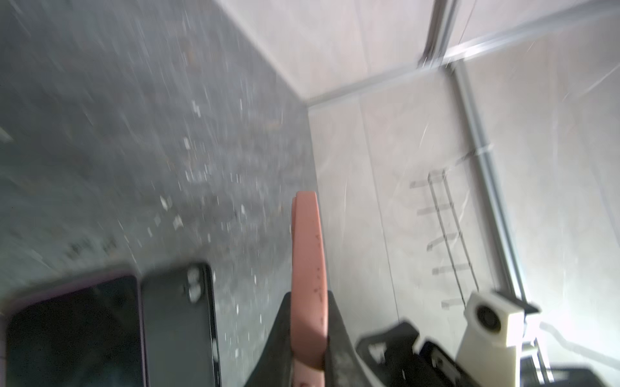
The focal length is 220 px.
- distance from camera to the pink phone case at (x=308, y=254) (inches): 3.2
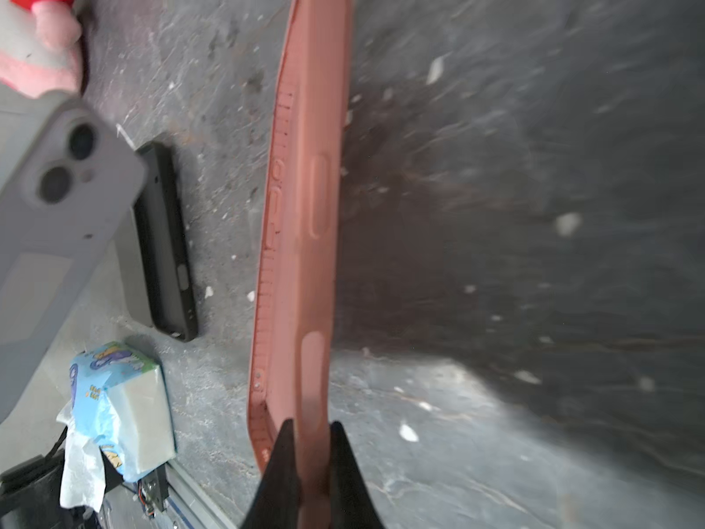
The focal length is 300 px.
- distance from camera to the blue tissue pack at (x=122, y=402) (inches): 10.0
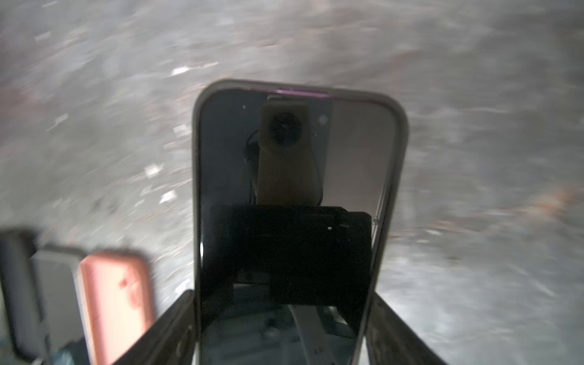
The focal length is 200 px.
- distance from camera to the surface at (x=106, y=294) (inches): 7.8
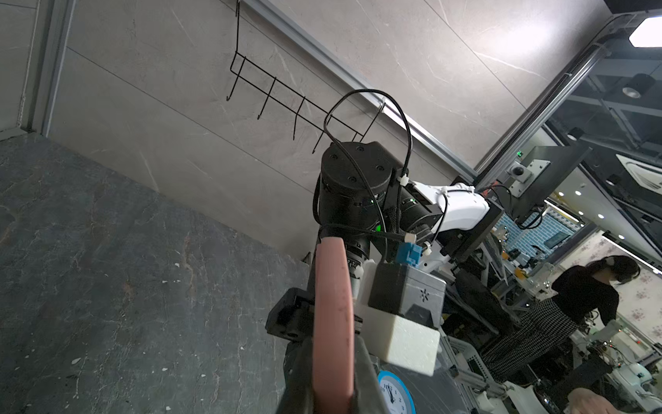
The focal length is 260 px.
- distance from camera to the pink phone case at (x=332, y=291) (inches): 3.1
